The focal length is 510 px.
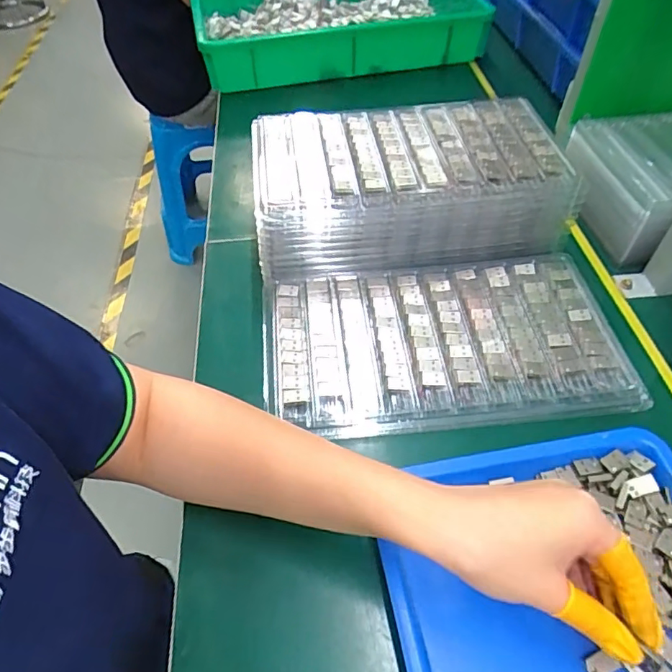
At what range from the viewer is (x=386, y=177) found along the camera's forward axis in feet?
1.527

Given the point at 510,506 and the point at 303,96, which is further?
the point at 303,96

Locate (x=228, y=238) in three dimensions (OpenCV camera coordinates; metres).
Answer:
(-0.119, -0.108, 0.566)

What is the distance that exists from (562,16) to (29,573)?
2.681ft

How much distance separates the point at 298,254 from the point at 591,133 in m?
0.355

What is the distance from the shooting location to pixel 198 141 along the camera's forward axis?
1.405 metres

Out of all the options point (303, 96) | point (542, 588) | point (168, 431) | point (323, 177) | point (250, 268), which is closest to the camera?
point (542, 588)

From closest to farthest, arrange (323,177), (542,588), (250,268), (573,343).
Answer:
(542,588) → (573,343) → (250,268) → (323,177)

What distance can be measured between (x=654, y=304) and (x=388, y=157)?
0.939ft

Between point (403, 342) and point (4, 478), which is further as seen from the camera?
point (403, 342)

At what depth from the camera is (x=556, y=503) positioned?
261 millimetres

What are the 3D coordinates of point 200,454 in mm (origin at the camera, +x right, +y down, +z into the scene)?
(-85, 74, 320)

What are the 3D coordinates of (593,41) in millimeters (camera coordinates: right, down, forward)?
(261, -299, 519)

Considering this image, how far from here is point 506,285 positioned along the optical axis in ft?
1.559

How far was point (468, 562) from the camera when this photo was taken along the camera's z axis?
0.838ft

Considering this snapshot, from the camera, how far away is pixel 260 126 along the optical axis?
0.525 metres

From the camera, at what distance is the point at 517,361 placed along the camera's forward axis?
0.420 meters

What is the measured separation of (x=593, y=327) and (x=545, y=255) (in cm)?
9.3

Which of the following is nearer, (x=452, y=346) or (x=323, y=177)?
(x=452, y=346)

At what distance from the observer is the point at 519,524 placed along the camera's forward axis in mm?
256

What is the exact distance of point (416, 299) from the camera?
468mm

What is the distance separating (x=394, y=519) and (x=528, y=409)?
0.182 metres

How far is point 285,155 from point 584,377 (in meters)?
0.376
